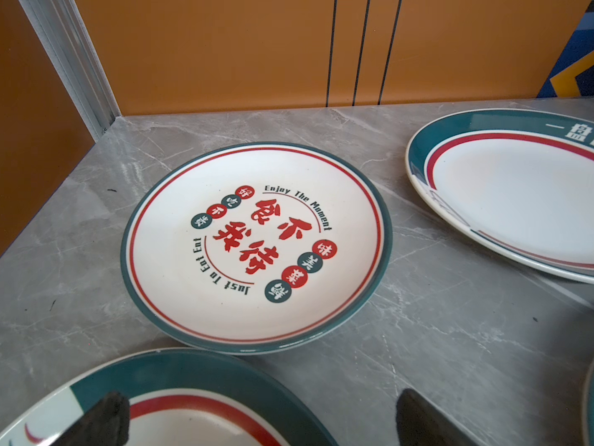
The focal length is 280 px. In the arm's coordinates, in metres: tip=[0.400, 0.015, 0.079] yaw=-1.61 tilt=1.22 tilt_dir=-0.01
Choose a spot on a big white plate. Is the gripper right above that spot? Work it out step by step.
Big white plate: at (228, 439)
Going straight down, the gripper lands at: (267, 445)
Gap right in the image ~ -0.020 m
Gap up in the image ~ 0.003 m
Image right, in the arm's axes = (cos(yaw), sin(yaw)) = (cos(-1.61), sin(-1.61)) = (-0.039, -0.999)
Image up, in the arm's axes = (-sin(yaw), cos(yaw)) = (0.999, -0.039)
Move = gap right * image right + gap up * image up = -0.020 * (-0.039, -0.999) + 0.003 * (0.999, -0.039) = (0.004, 0.020) m
Target = tip + move = (0.400, 0.015) + (0.004, 0.020) = (0.404, 0.035) m
Distance to move = sqrt(0.004**2 + 0.020**2) = 0.02040 m
Lined up (within 0.02 m)? 0.02040 >= 0.02, so no
